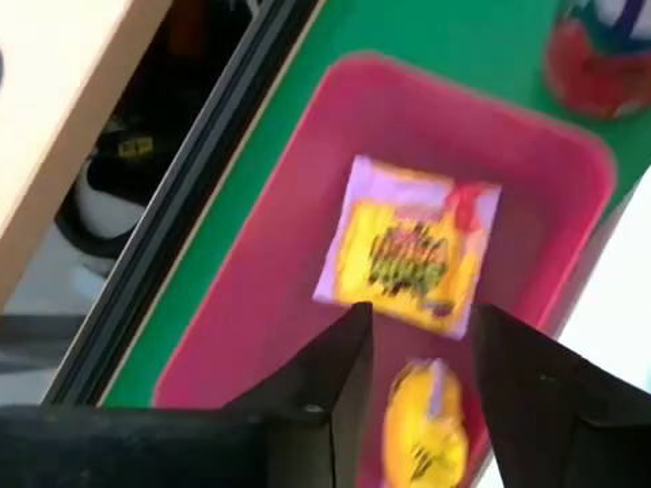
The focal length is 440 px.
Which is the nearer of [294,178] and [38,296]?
[294,178]

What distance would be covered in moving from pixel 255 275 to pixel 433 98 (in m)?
0.114

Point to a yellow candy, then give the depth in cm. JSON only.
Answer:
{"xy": [423, 420], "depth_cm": 16.2}

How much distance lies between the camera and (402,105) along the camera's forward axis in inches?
8.03

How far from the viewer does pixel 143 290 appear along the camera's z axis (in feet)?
0.892

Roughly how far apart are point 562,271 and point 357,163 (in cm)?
12.2

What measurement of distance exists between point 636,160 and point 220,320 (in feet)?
0.720

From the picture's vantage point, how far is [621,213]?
0.138 m

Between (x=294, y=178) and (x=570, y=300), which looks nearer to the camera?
(x=570, y=300)

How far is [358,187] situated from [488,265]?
0.261 feet

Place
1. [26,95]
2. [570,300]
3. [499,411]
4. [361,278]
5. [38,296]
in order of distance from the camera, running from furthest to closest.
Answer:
[38,296], [26,95], [361,278], [570,300], [499,411]

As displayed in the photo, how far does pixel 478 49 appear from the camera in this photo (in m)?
0.244

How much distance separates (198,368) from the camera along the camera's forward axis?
20.9cm

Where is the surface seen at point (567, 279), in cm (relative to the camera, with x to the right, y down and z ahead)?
(8.8, 1.3, 15.2)

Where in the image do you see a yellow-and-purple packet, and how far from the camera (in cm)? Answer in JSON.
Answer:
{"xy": [406, 258], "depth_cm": 22.0}

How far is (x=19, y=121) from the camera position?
30.9cm

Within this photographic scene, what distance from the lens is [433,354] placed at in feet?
0.712

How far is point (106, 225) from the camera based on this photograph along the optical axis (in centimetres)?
128.0

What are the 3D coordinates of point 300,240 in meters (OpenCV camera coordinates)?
(-0.012, -0.002, 0.232)
